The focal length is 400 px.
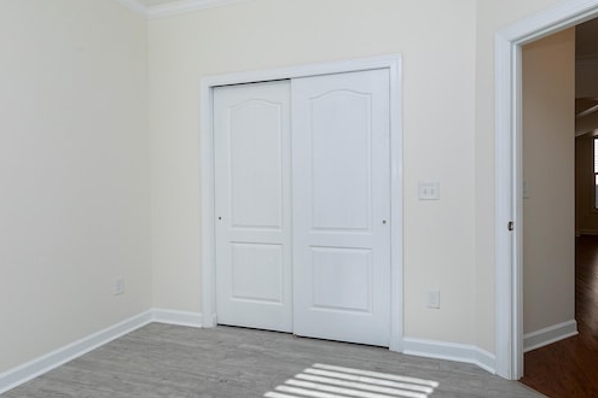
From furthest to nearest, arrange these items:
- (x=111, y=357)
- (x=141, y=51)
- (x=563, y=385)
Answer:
(x=141, y=51)
(x=111, y=357)
(x=563, y=385)

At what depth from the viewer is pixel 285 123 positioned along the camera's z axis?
3.20 metres

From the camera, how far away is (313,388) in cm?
237

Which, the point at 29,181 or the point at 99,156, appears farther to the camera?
the point at 99,156

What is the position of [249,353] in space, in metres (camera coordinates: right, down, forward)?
(-0.35, 1.11, 2.90)

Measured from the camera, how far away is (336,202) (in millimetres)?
3019

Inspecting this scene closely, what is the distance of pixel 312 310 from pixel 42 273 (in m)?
1.87

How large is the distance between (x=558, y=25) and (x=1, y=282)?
3.48 m

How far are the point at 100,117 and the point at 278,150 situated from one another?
4.55ft

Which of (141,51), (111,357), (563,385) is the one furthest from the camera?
(141,51)

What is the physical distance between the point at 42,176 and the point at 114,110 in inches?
32.4

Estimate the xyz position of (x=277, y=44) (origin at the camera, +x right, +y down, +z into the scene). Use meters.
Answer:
(-0.17, -1.23, 3.14)

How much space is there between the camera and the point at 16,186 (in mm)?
2555

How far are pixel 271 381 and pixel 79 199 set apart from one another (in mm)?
1881

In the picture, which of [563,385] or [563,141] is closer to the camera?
[563,385]

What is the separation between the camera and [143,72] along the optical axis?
355 cm

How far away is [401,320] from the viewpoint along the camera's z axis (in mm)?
2830

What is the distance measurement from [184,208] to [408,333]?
2.11 metres

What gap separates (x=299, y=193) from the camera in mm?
3121

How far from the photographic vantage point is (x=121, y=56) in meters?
3.33

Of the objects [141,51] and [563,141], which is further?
[141,51]

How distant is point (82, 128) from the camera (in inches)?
119

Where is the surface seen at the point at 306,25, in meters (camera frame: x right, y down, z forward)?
(0.06, -1.33, 3.04)
